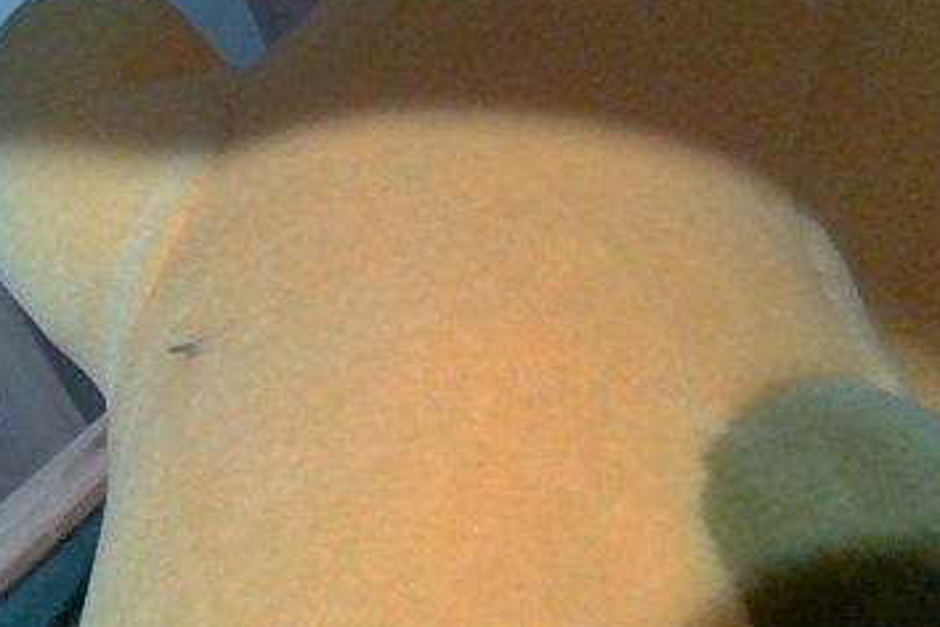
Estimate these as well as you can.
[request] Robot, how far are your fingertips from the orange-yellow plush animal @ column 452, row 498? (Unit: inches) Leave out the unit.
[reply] 1.6
